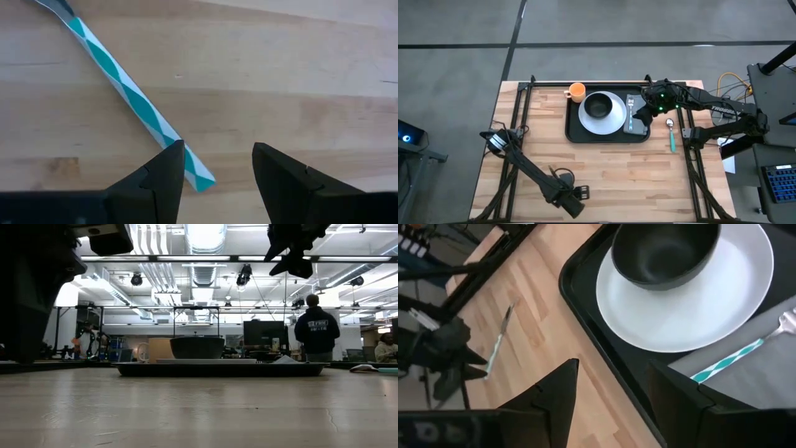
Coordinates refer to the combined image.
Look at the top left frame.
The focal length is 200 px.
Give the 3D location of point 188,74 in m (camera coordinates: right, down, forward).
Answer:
(-0.007, -0.023, 0.119)

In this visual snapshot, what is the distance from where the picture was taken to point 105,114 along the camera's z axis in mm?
117

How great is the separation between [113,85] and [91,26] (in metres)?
0.03

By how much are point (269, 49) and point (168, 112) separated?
0.242 ft

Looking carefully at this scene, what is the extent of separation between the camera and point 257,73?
5.07 inches

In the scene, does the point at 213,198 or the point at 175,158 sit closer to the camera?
the point at 175,158

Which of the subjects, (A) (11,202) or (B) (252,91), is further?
(B) (252,91)

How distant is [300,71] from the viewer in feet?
0.44

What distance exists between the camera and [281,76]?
13.3 cm

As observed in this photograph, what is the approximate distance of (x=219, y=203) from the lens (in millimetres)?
161

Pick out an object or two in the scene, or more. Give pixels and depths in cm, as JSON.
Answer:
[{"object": "teal-and-white utensil handle", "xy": [124, 84], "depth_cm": 10.8}]

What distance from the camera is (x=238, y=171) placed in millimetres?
153

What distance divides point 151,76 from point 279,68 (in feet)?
0.27

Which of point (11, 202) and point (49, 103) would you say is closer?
point (11, 202)

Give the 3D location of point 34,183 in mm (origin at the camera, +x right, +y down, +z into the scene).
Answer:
(-102, 43, 122)

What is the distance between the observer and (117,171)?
0.431ft

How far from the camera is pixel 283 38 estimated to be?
12.4cm

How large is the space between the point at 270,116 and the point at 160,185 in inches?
4.06
